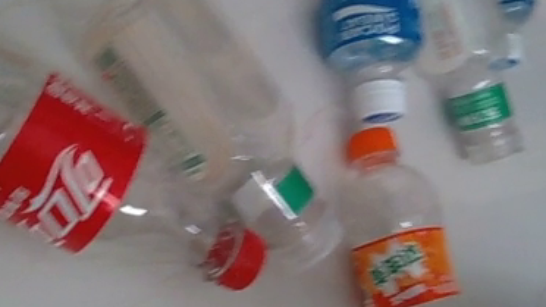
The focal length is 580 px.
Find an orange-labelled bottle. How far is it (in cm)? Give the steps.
Location: (402, 256)
Edge pixels: (353, 263), (447, 239)
Size in the image = √((447 − 353)² + (263 − 239)²) = 97 px
Actual size ≈ 5.8 cm
Depth = focal length × actual size ÷ size in the image = 580 × 5.8 ÷ 97 = 34.7 cm
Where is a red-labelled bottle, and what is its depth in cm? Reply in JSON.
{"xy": [57, 169], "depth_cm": 21.1}
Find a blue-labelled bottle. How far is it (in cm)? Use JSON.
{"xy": [370, 15], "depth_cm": 34.8}
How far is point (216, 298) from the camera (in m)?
0.305
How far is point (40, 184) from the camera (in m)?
0.211
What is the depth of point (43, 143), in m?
0.208
